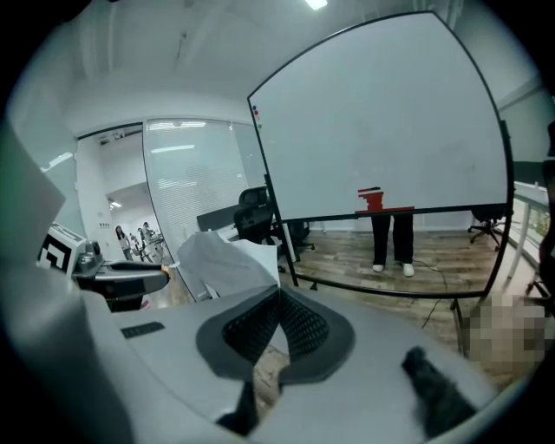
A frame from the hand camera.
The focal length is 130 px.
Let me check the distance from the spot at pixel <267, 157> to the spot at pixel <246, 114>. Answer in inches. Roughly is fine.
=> 84 in or so.
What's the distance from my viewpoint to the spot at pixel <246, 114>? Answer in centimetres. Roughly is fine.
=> It's 205 cm away.
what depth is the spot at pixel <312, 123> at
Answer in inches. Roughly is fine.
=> The depth is 21 in.
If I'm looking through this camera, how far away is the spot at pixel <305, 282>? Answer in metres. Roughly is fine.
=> Somewhere near 1.33 m.
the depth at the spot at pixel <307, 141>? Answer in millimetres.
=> Around 571 mm.
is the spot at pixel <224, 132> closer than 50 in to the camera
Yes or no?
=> No.
